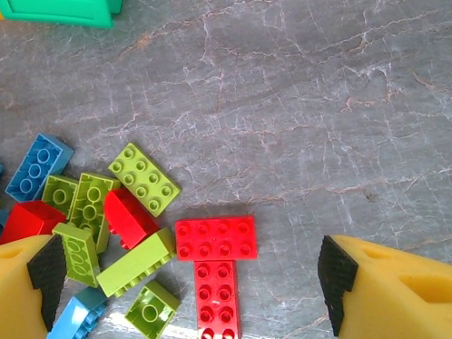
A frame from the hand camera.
In image coordinates where y increases downward, which object has the smaller y value: the red lego at (215,238) or the blue lego at (47,157)?
=> The blue lego.
An arrow in the image starts at the red lego at (215,238) and ends at the blue lego at (47,157). Ignoring vertical movement, which way does it point, right or left?
=> Left.
